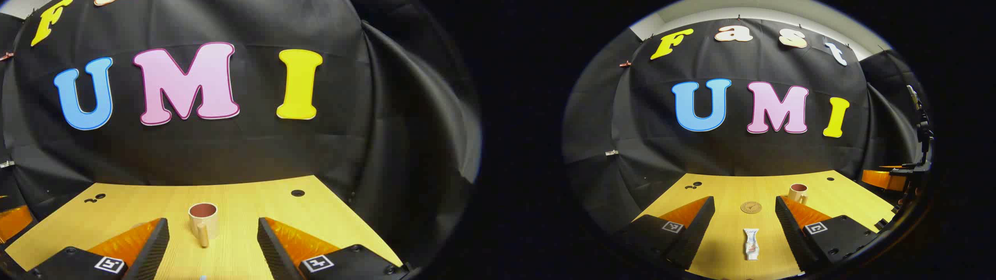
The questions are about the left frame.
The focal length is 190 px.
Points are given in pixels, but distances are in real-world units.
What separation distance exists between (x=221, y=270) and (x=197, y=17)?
85.1 cm

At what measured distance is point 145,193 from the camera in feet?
2.147

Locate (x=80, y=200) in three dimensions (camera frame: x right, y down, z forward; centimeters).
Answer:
(-72.2, 31.7, 49.7)

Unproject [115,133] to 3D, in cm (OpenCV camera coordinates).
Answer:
(-51.0, -3.1, 56.3)

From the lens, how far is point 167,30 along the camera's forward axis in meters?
0.471

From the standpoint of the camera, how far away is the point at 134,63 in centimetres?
48.4

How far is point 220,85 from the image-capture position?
58.7 centimetres

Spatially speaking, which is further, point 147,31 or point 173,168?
point 173,168

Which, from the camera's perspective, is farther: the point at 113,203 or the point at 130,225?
the point at 113,203

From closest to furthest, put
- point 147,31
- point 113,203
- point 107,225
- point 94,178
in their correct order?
point 107,225
point 147,31
point 113,203
point 94,178

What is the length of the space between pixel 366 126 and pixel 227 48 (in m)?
0.724

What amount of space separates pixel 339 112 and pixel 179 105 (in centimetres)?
63.6

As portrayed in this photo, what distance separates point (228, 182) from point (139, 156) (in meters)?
0.395

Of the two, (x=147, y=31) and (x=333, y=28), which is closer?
(x=147, y=31)

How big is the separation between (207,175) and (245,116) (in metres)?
0.312

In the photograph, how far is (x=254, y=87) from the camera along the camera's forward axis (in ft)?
2.020

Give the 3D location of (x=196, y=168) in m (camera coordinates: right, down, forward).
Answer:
(-0.208, 0.130, 0.697)

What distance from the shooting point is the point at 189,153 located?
664mm

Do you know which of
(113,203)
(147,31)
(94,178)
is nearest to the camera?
(147,31)

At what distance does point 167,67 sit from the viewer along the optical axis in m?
0.521

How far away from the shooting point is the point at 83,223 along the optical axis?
36.8 cm

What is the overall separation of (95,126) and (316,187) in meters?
0.946

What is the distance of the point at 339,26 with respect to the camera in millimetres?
559
